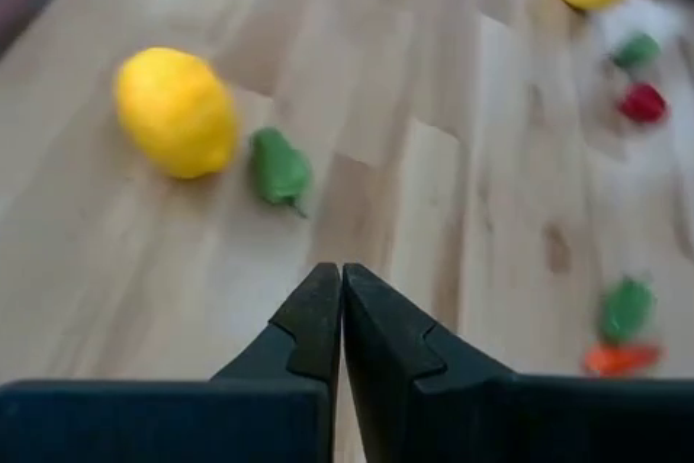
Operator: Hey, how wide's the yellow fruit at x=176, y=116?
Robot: roughly 4.7cm
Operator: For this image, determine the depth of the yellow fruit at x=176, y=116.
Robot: roughly 20.0cm
